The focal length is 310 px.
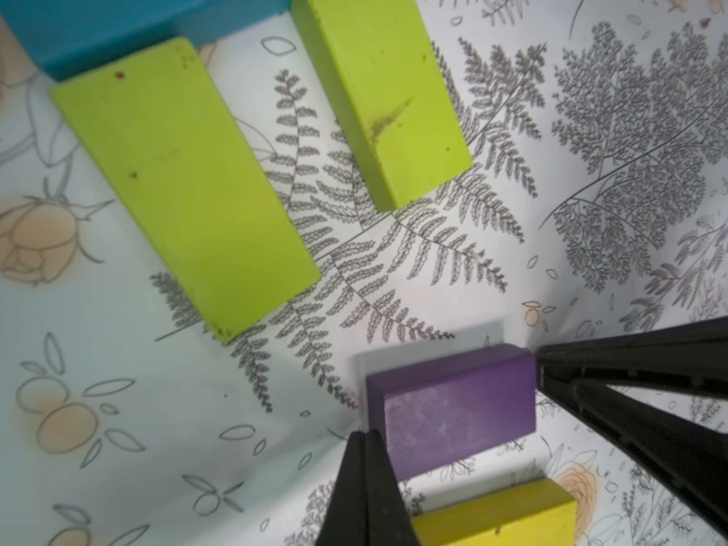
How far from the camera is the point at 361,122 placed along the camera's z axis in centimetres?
8.2

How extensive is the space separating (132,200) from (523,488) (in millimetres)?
169

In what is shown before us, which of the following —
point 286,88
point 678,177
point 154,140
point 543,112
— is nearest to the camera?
point 154,140

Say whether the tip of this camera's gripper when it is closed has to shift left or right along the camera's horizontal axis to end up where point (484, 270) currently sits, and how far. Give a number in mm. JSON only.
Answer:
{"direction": "right", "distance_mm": 47}

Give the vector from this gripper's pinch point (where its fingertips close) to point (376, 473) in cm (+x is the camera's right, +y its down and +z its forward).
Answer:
(0.4, -0.4, -2.0)

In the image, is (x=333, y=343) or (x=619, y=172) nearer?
(x=333, y=343)

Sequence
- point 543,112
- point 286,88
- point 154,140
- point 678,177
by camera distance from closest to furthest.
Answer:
point 154,140 < point 286,88 < point 543,112 < point 678,177

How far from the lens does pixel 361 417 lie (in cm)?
10.5

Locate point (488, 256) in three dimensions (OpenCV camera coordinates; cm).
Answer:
(4.8, -0.6, 11.9)

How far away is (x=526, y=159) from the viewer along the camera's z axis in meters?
0.12

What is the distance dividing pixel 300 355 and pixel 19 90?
0.09 m

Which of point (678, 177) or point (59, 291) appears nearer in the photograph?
point (59, 291)

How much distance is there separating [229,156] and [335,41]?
3.9 centimetres

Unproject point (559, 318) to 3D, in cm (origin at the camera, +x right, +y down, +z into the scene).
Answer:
(8.5, 1.9, 13.5)

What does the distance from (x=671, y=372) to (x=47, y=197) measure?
0.17 m

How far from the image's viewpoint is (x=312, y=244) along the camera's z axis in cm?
9.5

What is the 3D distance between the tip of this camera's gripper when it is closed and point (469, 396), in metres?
0.04

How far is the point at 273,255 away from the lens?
0.251 ft

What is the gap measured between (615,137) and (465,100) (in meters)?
0.08

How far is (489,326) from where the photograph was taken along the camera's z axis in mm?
122

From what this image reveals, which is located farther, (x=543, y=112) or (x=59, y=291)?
(x=543, y=112)

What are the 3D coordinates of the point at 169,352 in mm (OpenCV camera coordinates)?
(-53, 20, 83)

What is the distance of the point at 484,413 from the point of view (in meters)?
0.10

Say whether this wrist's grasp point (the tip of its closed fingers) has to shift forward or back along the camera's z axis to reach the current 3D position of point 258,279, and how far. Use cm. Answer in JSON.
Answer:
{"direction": "back", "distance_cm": 2.0}

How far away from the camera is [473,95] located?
0.362 feet

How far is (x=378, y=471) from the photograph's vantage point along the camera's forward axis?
3.01 inches

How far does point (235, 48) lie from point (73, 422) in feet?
0.33
